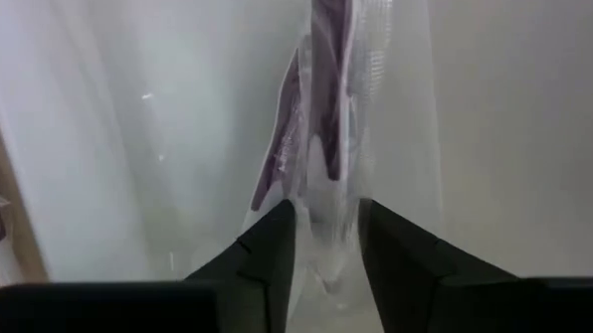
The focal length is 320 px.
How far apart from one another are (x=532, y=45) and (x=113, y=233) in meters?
0.15

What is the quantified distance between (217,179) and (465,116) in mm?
88

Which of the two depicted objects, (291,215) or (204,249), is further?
(204,249)

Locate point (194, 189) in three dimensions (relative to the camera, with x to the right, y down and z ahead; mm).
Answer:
(-35, 8, 111)

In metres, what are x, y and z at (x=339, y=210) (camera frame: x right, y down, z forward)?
(0.013, 0.013, 0.096)

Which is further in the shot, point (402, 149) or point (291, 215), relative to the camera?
point (402, 149)

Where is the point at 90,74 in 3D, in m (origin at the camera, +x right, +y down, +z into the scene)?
(-0.063, -0.028, 0.098)

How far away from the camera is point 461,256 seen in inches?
2.61

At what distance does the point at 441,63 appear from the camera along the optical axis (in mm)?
105

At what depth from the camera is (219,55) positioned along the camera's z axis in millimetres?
107

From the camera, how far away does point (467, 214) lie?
118mm

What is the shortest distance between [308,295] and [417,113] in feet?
0.25

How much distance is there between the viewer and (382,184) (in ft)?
0.38

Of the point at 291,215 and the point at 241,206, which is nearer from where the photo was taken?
the point at 291,215

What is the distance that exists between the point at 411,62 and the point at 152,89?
0.278ft

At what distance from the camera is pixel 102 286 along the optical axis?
3.6cm

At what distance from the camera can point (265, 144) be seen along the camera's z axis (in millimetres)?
114

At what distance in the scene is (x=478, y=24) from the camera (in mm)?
98

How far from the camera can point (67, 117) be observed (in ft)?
0.32

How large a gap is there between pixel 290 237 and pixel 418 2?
0.08 m

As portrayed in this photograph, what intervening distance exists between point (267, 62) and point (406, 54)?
0.05m
